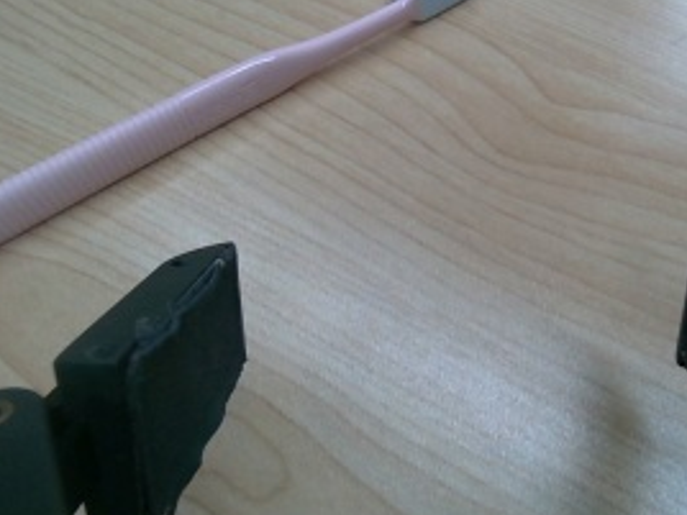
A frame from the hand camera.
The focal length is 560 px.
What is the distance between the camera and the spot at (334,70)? 16.3 centimetres.
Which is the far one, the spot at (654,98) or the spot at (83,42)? The spot at (83,42).
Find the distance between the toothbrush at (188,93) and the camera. 14.8 centimetres.
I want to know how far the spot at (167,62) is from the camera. 16.9 centimetres.
